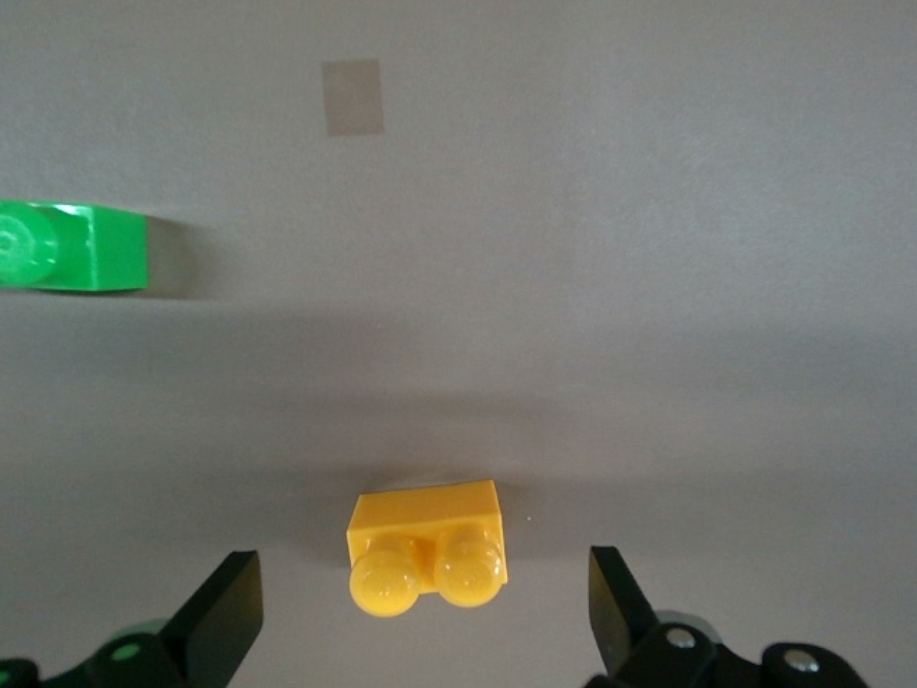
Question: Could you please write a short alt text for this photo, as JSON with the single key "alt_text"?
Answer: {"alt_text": "A yellow toy block between two black gripper fingers on a plain grey surface, with a green toy block at the left edge."}

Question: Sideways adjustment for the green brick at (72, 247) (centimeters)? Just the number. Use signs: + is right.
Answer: -12.3

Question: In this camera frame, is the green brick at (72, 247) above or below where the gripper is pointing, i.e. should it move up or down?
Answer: up

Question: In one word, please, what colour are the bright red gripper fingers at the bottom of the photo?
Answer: Black

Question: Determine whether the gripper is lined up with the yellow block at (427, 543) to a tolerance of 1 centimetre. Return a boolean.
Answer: False

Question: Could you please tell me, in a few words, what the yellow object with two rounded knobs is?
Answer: A toy building block

